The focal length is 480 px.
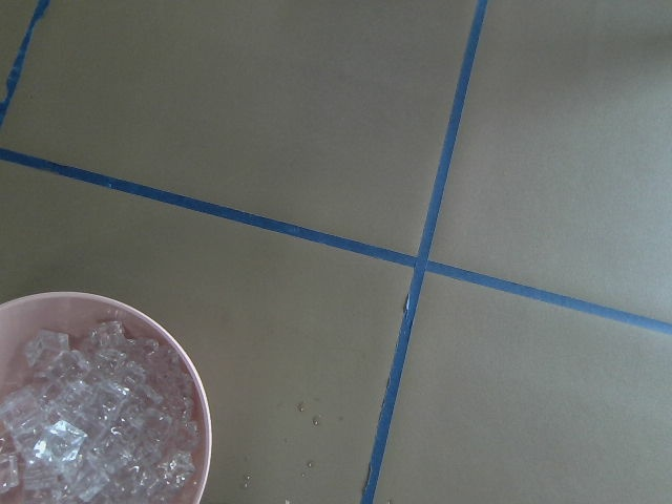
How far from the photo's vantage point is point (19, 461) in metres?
0.361

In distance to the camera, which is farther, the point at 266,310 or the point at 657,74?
the point at 657,74

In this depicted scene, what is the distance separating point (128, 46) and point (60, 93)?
76 millimetres

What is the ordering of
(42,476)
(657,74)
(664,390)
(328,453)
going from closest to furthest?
(42,476) → (328,453) → (664,390) → (657,74)

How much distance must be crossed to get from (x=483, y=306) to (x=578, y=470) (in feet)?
0.561

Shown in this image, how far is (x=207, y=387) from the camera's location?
421 mm

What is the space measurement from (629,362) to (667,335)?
0.048 m

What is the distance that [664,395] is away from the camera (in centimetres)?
45.6

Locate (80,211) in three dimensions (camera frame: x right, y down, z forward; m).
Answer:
(-0.228, -0.034, 0.430)

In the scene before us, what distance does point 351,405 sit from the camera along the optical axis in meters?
0.429

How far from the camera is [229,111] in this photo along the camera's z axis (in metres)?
0.455

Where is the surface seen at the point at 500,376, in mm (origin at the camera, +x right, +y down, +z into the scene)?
(151, 116, 445)

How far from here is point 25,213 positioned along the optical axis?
426 millimetres

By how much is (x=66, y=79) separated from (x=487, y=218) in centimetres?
41.4

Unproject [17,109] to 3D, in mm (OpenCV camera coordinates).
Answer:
(-289, -127, 437)

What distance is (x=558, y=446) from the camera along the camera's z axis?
1.446ft

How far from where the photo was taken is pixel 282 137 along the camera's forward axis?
1.496 feet

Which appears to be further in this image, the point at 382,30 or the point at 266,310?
the point at 382,30

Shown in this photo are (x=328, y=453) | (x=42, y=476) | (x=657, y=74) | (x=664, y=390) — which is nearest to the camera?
(x=42, y=476)

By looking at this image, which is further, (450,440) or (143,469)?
(450,440)

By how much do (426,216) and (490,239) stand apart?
0.065m

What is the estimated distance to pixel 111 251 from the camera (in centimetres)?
42.8

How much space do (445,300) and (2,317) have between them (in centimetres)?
35.4
